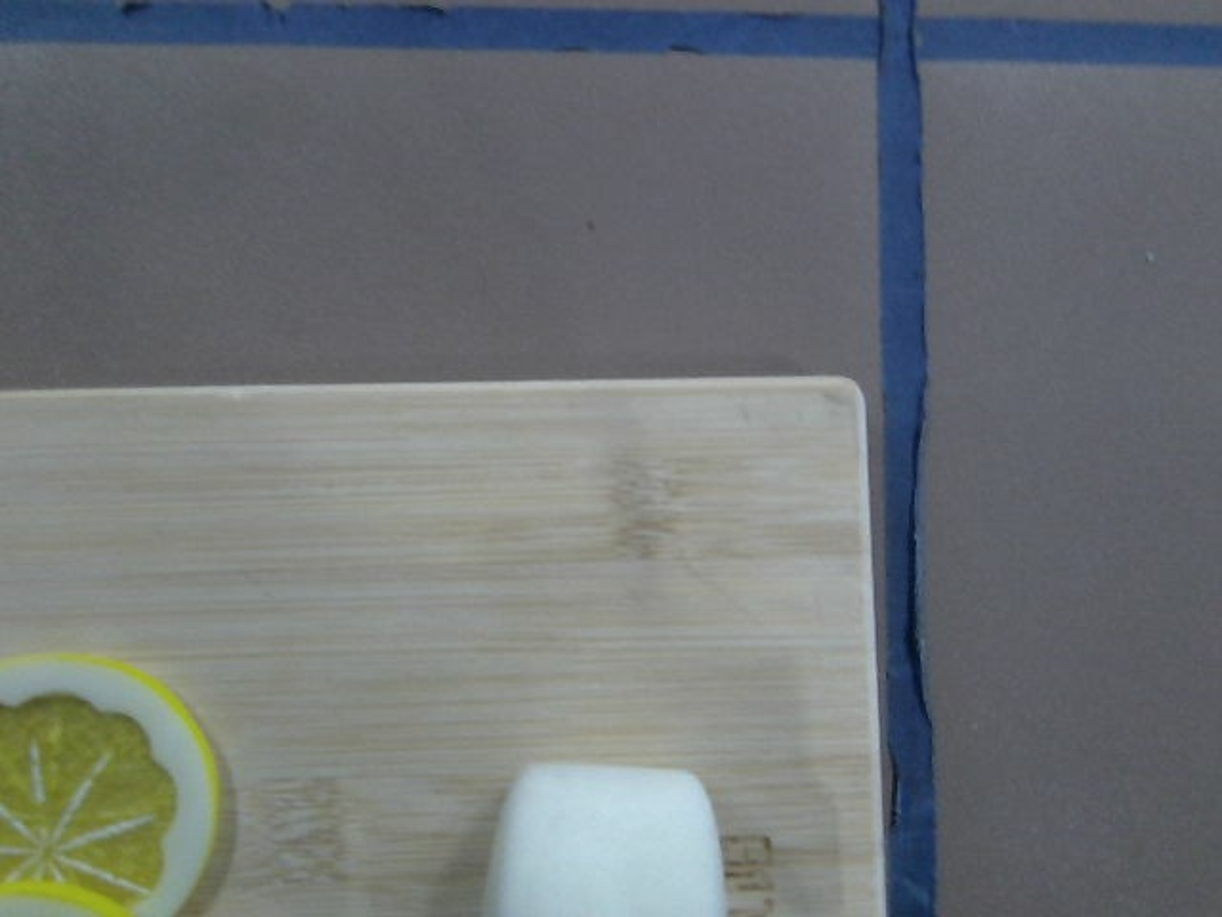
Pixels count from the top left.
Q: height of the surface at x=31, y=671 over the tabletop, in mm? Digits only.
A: 17
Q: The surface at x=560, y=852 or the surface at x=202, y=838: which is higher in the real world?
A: surface at x=560, y=852
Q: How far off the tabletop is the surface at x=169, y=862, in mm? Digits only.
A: 17
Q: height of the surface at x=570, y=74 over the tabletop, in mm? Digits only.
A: 0
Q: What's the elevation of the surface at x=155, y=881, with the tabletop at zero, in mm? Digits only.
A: 18
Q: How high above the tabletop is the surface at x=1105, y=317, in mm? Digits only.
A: 0
